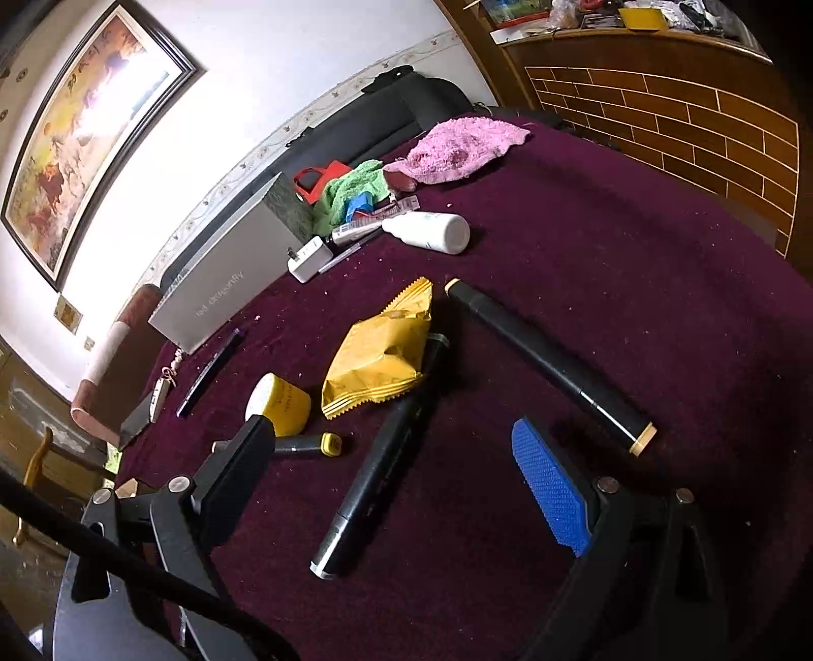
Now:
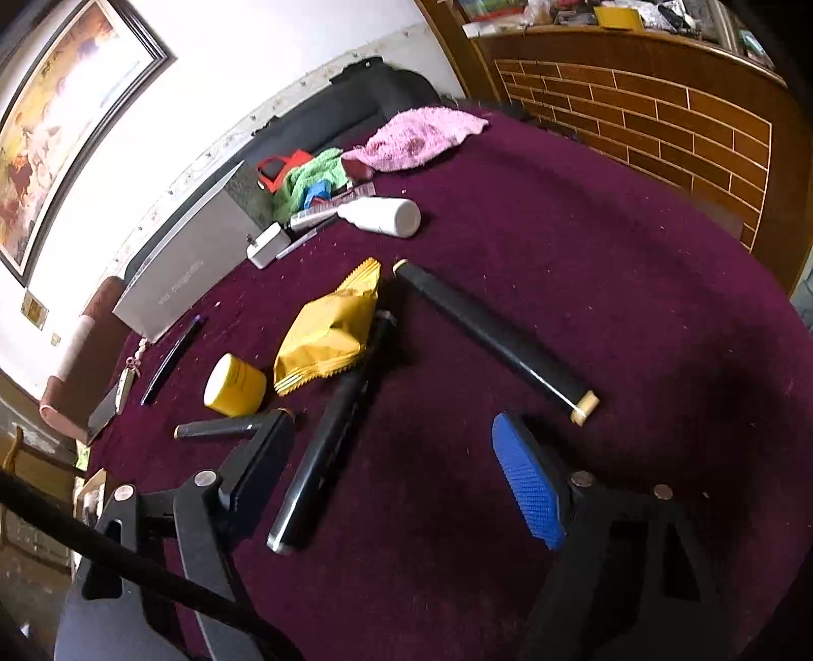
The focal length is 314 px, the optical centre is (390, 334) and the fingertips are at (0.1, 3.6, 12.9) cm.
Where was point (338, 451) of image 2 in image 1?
[389, 478]
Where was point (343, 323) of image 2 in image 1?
[397, 348]
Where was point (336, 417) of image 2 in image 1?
[388, 444]
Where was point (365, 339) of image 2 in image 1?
[419, 364]
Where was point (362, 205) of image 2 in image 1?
[409, 220]
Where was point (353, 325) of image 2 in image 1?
[407, 349]
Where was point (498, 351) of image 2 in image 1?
[558, 379]
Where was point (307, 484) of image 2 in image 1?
[355, 511]
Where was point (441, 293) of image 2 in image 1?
[497, 316]
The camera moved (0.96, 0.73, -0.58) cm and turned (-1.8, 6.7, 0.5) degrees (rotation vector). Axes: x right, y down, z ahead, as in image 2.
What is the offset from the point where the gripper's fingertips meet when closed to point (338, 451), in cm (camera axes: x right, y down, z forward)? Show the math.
Match in image 1: (389, 478)
Lens distortion: too large to triangulate
Estimated depth ~ 15.5 cm
Right of the camera ~ -2.8 cm
Down from the camera ~ 6.1 cm
Offset = (right, down, depth) - fingertips = (-2.8, 6.1, 15.5) - (0.1, 3.6, 12.9) = (-2.9, 2.5, 2.6) cm
Between the fingers? no
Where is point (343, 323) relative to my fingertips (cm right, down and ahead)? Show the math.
Match in image 1: (397, 348)
Lens distortion: small
Corrected for the turn = (397, 348) rotated by (1.8, -6.7, -0.5) degrees = (360, 338)
Parallax in x = 360 - 343 = 17 px
Pixels from centre = 360 - 390 = -30 px
Depth = (focal length * move right - pixels from centre * move ahead) / parallax = (314 * 0.96 - (-30) * (-0.58)) / 17 = (301.44 - 17.4) / 17 = 284.04 / 17 = 16.7 cm
Right of the camera = (x - centre x) * depth / focal length = (343 - 390) * 16.7 / 314 = -2.5 cm
Down from the camera = (y - centre y) * depth / focal length = (323 - 334) * 16.7 / 314 = -0.6 cm
Offset = (right, down, depth) - fingertips = (-2.5, -0.6, 16.7) - (0.1, 3.6, 12.9) = (-2.6, -4.2, 3.8) cm
Between the fingers? no
